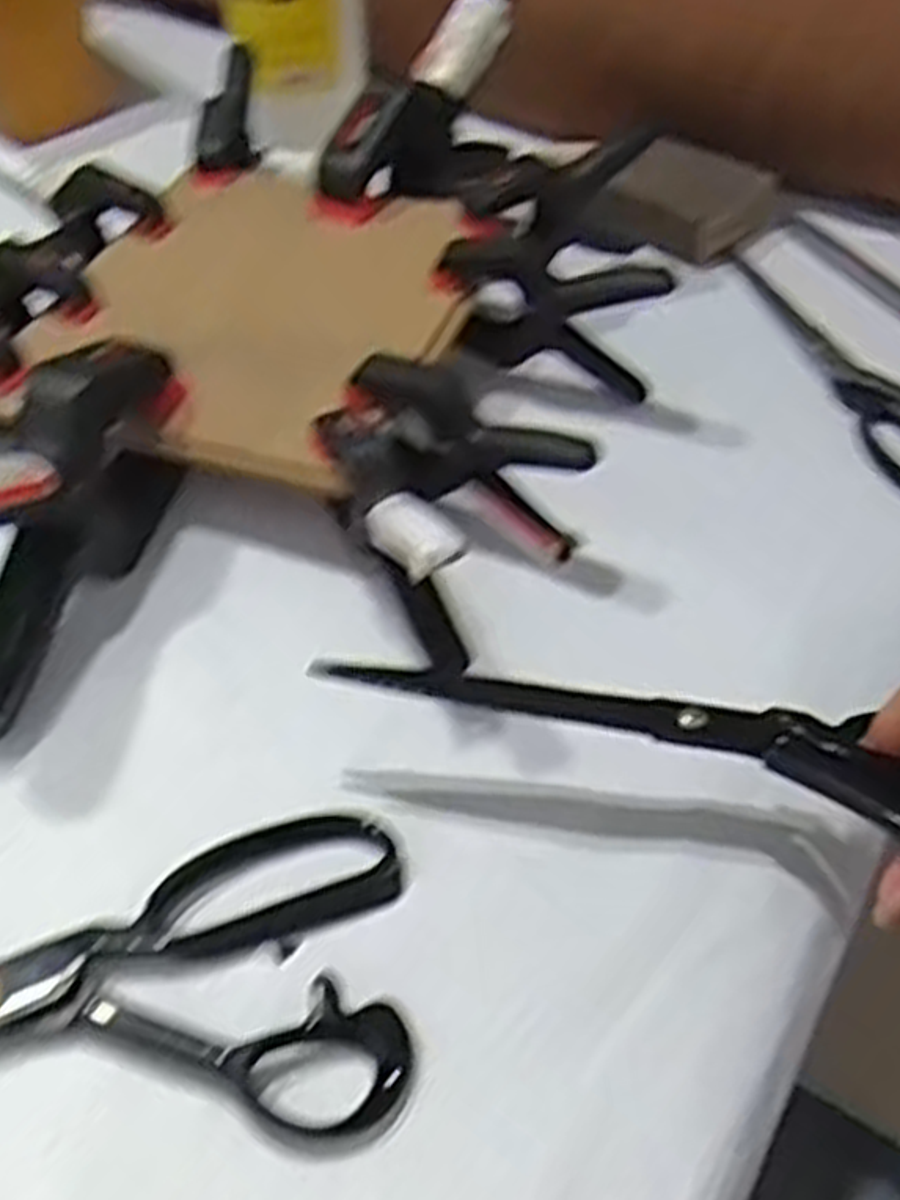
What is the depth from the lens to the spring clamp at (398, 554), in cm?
48.2
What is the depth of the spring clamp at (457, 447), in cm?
50.7
